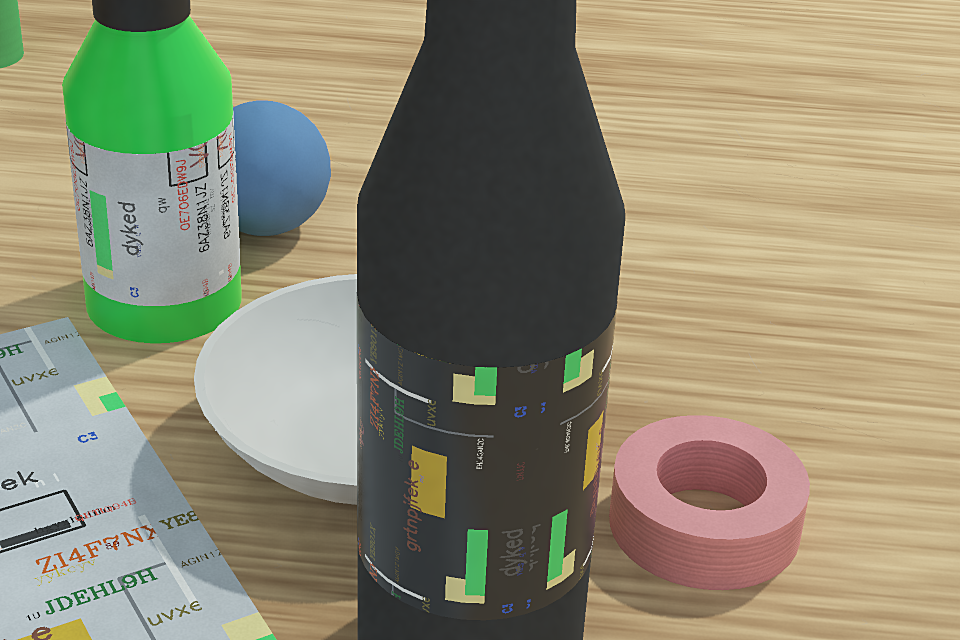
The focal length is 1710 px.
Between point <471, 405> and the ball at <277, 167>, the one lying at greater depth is the ball at <277, 167>.
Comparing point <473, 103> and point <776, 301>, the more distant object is point <776, 301>.
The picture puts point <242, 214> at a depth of 24 inches.
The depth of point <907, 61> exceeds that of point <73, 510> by 11 inches.
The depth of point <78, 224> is 22 inches.
